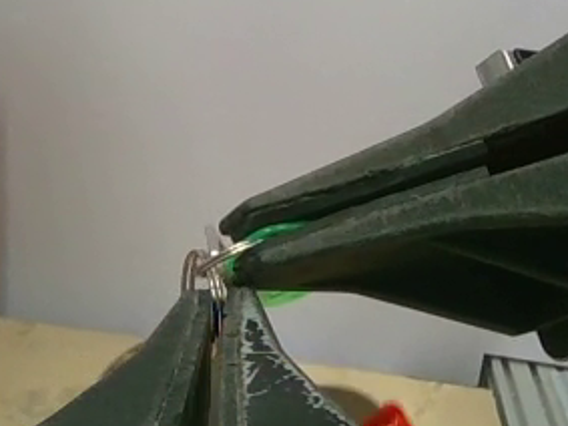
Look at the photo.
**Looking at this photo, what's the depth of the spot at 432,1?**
Around 0.734 m.

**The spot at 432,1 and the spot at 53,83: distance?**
Around 0.391 m.

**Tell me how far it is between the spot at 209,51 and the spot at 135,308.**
Around 0.307 m.

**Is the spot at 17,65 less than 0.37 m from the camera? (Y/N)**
N.

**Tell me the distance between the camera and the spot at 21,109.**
Around 0.812 m.

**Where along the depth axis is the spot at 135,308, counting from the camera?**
Around 0.886 m.

